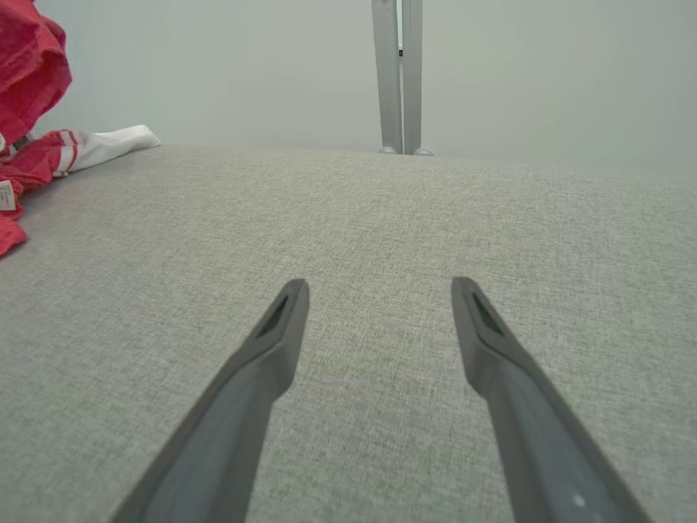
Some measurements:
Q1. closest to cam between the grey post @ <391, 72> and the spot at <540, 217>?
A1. Of the spot at <540, 217> and the grey post @ <391, 72>, the one nearer the lens is the spot at <540, 217>.

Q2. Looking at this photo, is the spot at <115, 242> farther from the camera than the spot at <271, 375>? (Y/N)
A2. Y

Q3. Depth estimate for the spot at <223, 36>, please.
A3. Seen from the camera, the spot at <223, 36> lies at a depth of 65.9 centimetres.

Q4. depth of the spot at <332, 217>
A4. The estimated depth of the spot at <332, 217> from the camera is 23.8 centimetres.

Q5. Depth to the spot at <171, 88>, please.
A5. The spot at <171, 88> sits 77.1 centimetres from the camera.

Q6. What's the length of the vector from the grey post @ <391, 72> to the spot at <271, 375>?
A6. Measured point to point, the grey post @ <391, 72> and the spot at <271, 375> are 62.2 centimetres apart.

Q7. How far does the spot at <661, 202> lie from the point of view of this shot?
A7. The z-distance from the camera to the spot at <661, 202> is 21.9 centimetres.

